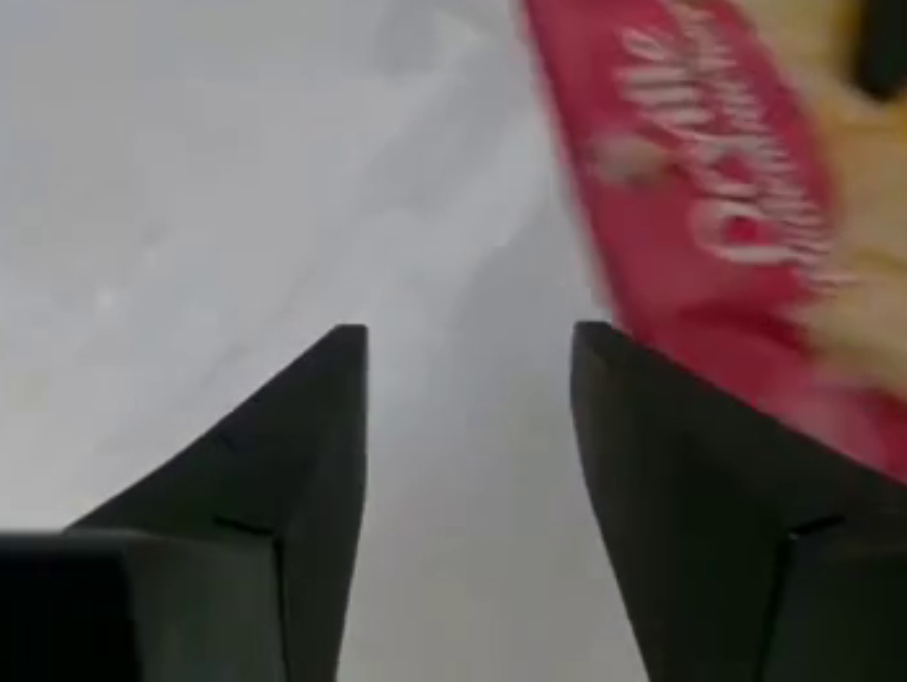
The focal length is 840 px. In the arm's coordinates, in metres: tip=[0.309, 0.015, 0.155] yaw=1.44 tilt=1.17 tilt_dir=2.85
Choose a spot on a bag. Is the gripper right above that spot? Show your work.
Bag: at (773, 138)
Where the gripper would land: below the picture
Gap right in the picture ≈ 0.074 m
Gap up in the picture ≈ 0.074 m
Picture right, in the arm's axes = (cos(yaw), sin(yaw)) = (cos(1.44), sin(1.44)) = (0.130, 0.991)
Picture up, in the arm's axes = (-sin(yaw), cos(yaw)) = (-0.991, 0.130)
Move = gap right × picture right + gap up × picture up = 0.074 × (0.130, 0.991) + 0.074 × (-0.991, 0.130) = (-0.064, 0.083) m
Goal = tip + move = (0.309, 0.015) + (-0.064, 0.083) = (0.245, 0.098) m
Length of the move = √((-0.064)² + 0.083²) = 0.105 m
Lined up (within 0.02 m)? 0.105 ≥ 0.02, so no
